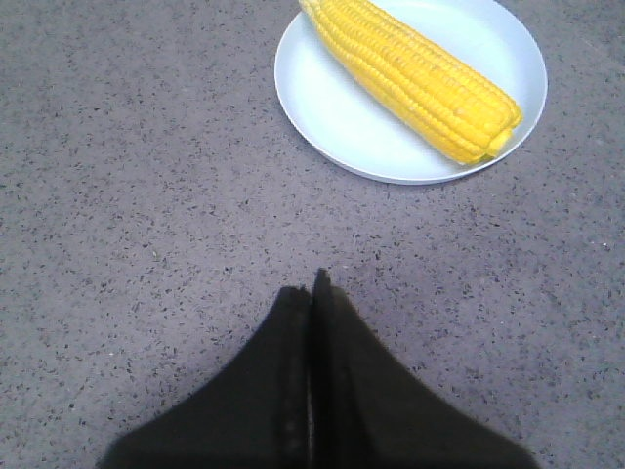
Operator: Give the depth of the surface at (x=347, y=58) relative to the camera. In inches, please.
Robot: 13in.
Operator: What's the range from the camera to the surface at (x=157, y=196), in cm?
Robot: 31cm.
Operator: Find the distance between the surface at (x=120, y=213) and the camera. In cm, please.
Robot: 31cm.
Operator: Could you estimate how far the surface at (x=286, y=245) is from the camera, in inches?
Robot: 11in.
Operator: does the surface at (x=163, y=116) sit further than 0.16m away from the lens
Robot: Yep.
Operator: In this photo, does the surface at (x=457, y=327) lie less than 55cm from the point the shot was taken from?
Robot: Yep.
